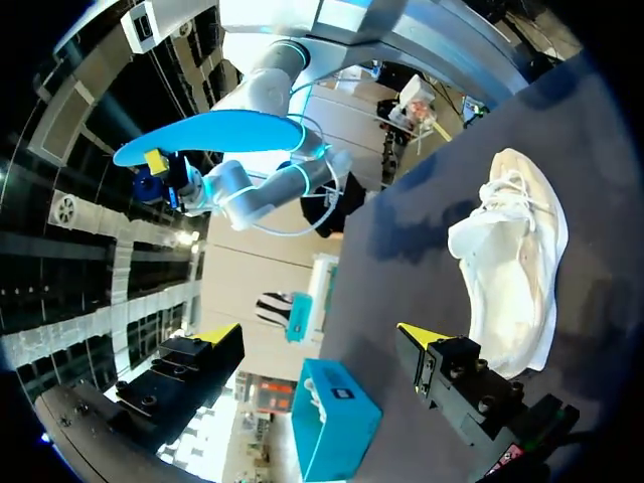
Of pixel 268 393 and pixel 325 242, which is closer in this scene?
pixel 325 242

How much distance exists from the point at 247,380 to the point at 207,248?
2854 millimetres

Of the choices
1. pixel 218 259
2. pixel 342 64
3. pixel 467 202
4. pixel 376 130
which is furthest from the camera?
pixel 376 130

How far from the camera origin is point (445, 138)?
4.688 ft

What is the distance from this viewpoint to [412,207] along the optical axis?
51.5 cm

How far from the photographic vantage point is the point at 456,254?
0.169m

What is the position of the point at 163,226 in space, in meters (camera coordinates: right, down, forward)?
(-4.189, -0.525, 4.561)

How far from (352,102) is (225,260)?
8.333 feet

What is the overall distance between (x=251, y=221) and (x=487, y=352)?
0.539 meters

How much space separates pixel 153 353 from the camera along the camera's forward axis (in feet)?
14.364

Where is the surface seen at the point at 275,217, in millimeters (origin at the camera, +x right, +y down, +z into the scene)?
(-472, -301, 2191)

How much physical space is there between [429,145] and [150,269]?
636.9 cm

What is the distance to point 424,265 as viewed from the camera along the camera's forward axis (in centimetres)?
41.9

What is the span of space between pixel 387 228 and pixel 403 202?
9.9 cm

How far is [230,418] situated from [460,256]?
24.388 feet

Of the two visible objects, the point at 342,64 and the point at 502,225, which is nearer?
the point at 502,225

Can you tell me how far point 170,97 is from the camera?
9.432 ft

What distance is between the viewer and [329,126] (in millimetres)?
2311

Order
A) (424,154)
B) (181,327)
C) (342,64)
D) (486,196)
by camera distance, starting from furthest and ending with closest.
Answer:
(181,327)
(424,154)
(342,64)
(486,196)

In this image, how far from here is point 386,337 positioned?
48.3 cm

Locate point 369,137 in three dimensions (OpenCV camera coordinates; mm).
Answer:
(634, -1397, 2420)

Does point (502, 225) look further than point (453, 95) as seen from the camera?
No

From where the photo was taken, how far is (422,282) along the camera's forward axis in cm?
41.2
